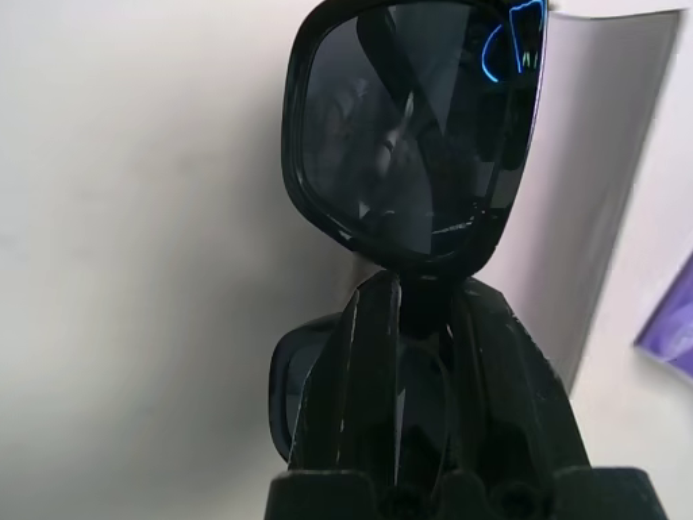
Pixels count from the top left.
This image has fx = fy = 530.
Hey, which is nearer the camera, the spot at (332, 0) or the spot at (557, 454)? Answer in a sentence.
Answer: Pretty sure it's the spot at (557, 454).
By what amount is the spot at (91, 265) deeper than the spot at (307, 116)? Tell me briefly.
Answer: 2.6in behind.
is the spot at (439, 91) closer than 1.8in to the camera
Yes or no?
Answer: no
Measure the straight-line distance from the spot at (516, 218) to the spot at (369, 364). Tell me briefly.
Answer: Close to 6.7in.
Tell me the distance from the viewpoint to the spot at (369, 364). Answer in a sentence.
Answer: That's 3.7in.
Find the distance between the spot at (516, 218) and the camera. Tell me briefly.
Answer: Roughly 9.5in.
